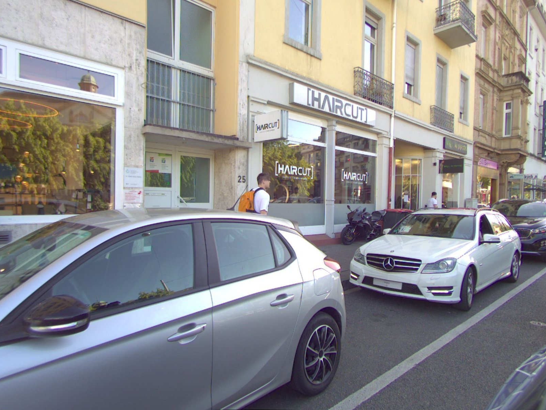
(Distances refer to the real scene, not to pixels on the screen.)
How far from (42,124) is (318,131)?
9.36 meters

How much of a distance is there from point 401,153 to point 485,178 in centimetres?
756

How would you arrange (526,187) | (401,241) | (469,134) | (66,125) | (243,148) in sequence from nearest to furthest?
1. (401,241)
2. (243,148)
3. (66,125)
4. (469,134)
5. (526,187)

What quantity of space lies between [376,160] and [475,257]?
25.3 ft

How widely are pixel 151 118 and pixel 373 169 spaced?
8.66m

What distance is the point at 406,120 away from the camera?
1328 cm

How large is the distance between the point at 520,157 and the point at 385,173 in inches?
637

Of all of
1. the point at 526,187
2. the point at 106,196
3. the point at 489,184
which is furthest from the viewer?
the point at 526,187

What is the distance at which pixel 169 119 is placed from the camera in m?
7.37

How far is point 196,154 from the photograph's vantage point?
311 inches

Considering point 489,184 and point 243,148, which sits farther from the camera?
point 489,184

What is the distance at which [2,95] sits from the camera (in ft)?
17.8

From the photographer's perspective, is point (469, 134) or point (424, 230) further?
point (469, 134)

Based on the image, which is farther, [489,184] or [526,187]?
[526,187]

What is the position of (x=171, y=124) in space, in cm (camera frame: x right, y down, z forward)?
(-226, -172, 735)

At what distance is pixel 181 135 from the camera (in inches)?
254

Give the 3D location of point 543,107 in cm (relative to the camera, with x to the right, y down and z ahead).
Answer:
(2338, -820, 3069)

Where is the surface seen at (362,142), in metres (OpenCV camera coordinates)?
(3.80, -2.55, 14.64)

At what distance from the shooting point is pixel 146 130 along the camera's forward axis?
235 inches

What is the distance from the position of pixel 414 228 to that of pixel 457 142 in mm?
11780

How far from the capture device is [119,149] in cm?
588

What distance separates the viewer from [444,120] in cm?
1599

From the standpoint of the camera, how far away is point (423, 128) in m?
14.3
